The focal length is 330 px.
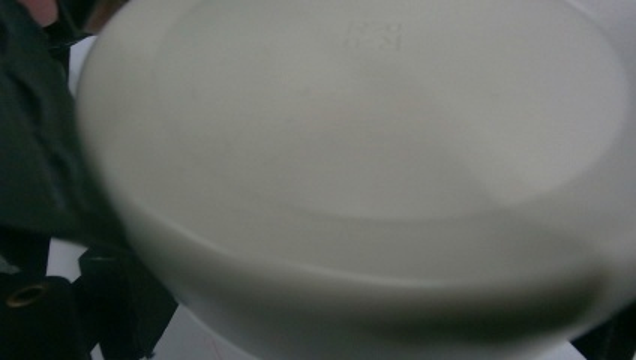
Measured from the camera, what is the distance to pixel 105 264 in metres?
0.061

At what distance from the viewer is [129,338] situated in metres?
0.063

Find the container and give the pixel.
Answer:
(360,150)

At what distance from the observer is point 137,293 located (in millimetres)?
65
